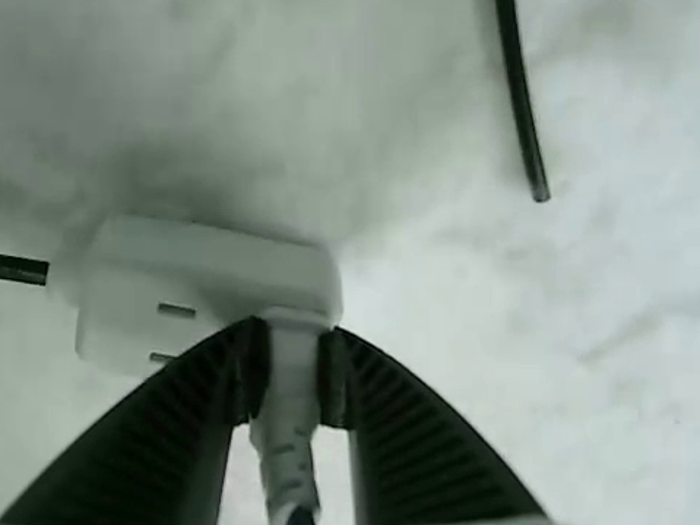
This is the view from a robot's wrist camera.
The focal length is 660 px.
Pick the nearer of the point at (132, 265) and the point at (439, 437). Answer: point at (439, 437)
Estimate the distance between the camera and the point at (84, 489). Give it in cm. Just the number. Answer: 8.5
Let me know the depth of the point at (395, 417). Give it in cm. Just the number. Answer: 10.5
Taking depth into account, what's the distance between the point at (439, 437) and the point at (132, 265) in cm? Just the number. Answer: 7.6
